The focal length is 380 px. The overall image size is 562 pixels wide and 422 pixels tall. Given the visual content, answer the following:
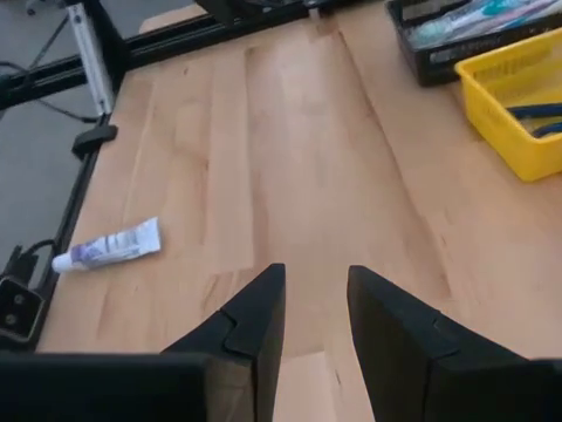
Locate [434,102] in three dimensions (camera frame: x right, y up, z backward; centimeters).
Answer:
(15.6, 11.0, -38.2)

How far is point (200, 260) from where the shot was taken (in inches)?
13.09

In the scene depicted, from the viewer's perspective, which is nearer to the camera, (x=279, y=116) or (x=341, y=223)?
(x=341, y=223)

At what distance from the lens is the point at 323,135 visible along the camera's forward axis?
1.291ft

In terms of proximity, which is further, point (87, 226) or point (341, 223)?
point (87, 226)

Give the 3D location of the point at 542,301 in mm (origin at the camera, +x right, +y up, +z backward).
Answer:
(170, -59, -240)

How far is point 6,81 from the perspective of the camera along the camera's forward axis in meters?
0.640

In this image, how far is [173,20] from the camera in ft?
2.161

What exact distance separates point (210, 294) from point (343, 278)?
0.356ft

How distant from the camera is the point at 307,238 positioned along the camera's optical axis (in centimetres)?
31.8

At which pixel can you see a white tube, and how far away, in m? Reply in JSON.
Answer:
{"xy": [108, 245], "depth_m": 0.346}

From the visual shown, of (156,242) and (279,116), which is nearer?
(156,242)

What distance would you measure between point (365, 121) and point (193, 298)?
241 millimetres

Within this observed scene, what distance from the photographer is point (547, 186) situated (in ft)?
0.950

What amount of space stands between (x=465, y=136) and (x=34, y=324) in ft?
1.349

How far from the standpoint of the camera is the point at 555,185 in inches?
11.36

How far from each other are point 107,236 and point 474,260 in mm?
311

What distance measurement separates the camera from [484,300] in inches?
9.84
